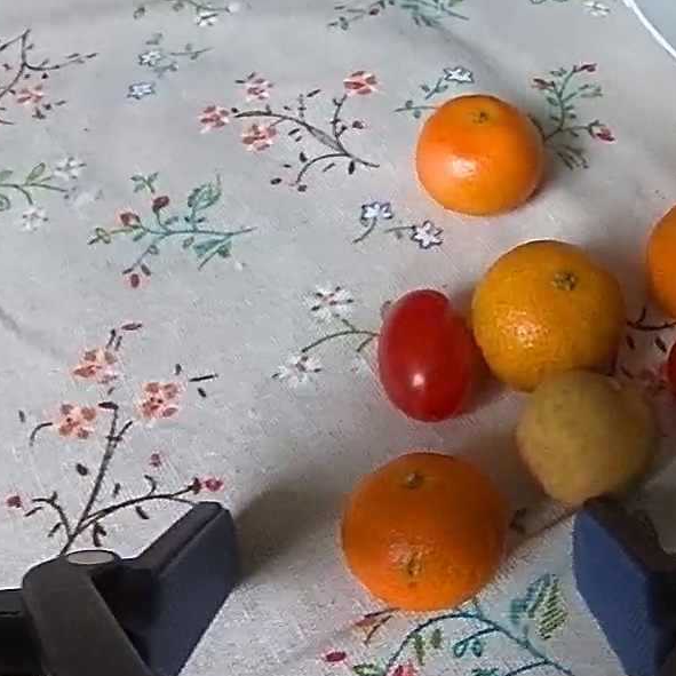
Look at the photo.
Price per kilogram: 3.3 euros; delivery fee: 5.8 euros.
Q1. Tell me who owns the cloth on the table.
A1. Can't tell from the photo

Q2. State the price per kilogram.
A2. 3.3 euros

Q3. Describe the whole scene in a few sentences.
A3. Several orange citrus fruits, a shiny red oval fruit and a dull yellowish-brown round item rest on a pale cloth with a floral pattern. The two dark jaws of a gripper reach in from the bottom corners, and part of a pale, white-rimmed object shows at the top right.

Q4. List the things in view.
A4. Orange citrus fruits, red oval fruit, brownish round item, floral cloth, gripper jaws

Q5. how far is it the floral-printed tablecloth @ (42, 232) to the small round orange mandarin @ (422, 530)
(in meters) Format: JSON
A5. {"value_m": 0.142}

